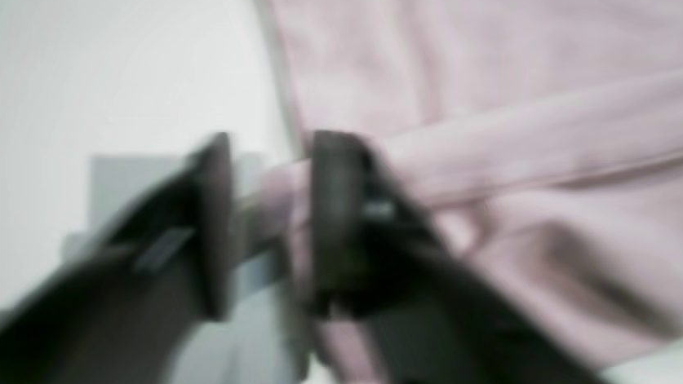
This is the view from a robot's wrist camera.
Prompt: What is the depth separation between the spot at (237, 336) and the spot at (589, 35), the farther of the two (mm)?
Response: ~32 mm

Prompt: What is the depth separation between the spot at (338, 344) and the spot at (563, 59), the farther of the two (mm)?
Response: ~28 mm

Prompt: I'd like the distance from the camera to the spot at (54, 157). Give it in mm.
Response: ~188 mm

Prompt: Measure how far the spot at (338, 344) and the spot at (77, 209) are from each other. Give it in mm.
Response: ~128 mm

Prompt: From the spot at (589, 35), how far is the spot at (563, 59) (mm)?
Response: ~17 mm

Prompt: How far is the spot at (103, 50) from where the picture was taken (mm)?
Response: ~199 mm

Prompt: Work out how far the spot at (77, 209) is from the camera's viewpoint. Give it in mm.
Response: ~184 mm

